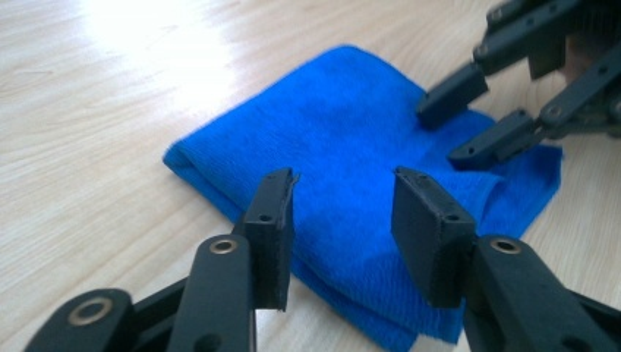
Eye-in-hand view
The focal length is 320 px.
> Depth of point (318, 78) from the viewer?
Around 7.6 inches
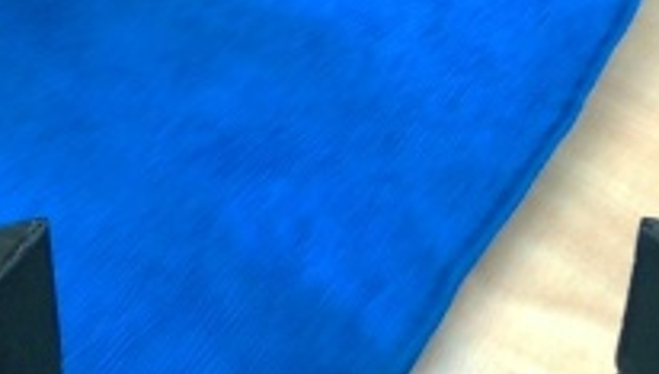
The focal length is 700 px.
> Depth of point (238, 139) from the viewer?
Around 6.3 inches
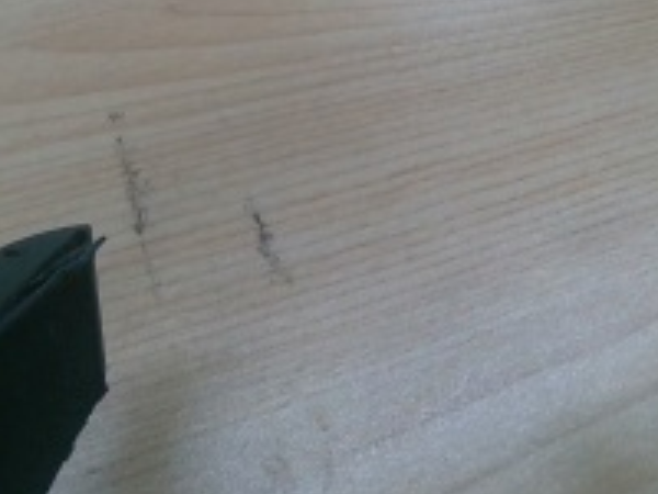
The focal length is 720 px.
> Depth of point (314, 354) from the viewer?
Around 4.8 inches
